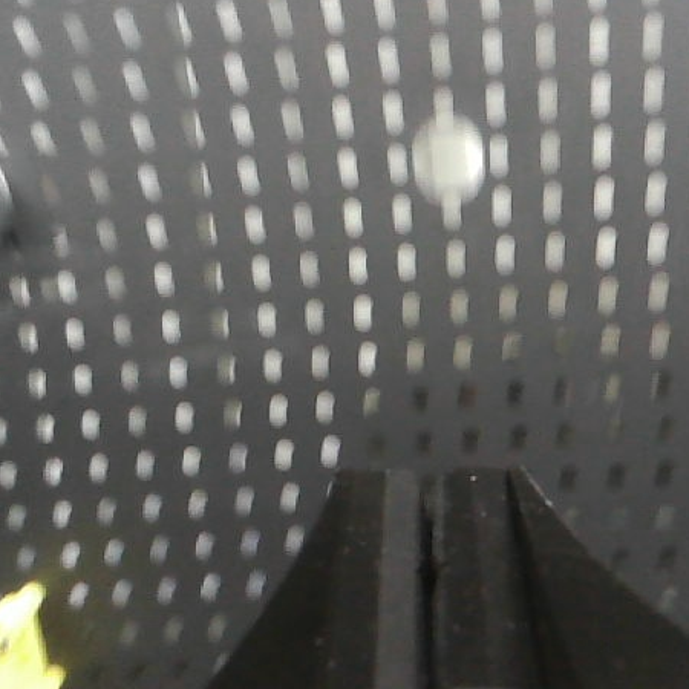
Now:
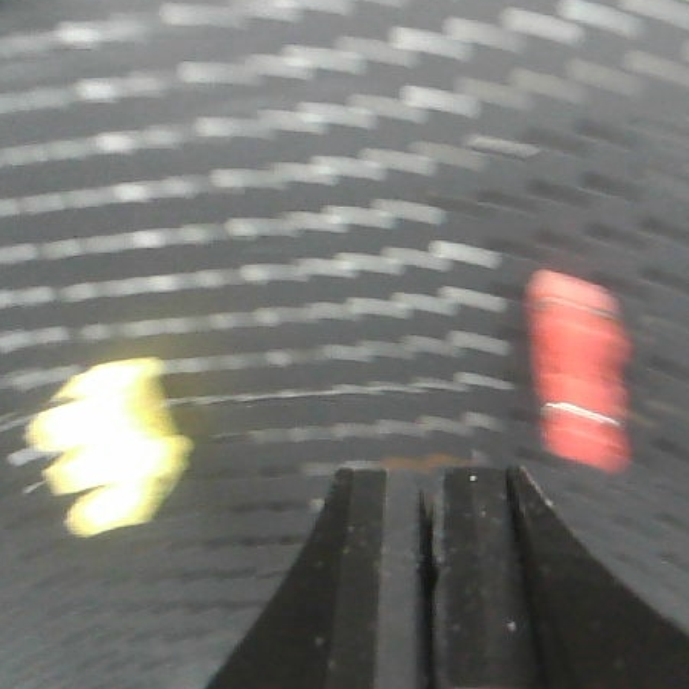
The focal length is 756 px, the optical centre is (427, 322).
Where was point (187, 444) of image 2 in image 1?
[65, 681]
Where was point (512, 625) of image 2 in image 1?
on the gripper
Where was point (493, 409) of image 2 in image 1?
hidden
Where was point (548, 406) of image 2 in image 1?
hidden
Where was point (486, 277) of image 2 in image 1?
hidden
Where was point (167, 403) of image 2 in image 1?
[47, 636]
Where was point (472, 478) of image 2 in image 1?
on the gripper
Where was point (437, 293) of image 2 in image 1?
hidden
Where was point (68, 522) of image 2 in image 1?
out of view
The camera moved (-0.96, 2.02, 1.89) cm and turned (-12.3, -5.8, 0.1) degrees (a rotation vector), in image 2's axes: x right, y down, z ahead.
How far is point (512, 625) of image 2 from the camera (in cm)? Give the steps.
In image 1: it moves with the camera, so can't triangulate
Depth ≈ 7.8 cm
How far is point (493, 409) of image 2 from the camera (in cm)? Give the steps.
In image 1: hidden, so can't triangulate
Depth ≈ 27.1 cm
